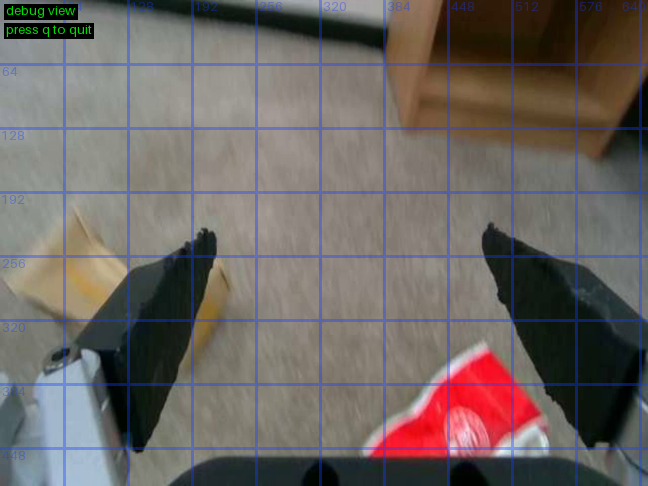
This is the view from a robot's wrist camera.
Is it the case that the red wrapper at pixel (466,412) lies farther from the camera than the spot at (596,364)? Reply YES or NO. YES
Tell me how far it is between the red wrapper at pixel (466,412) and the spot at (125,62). 0.757m
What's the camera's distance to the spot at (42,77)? 0.597m
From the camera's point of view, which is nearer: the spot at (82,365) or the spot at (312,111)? the spot at (82,365)
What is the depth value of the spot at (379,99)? 0.705m
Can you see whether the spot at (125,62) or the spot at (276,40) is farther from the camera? the spot at (276,40)
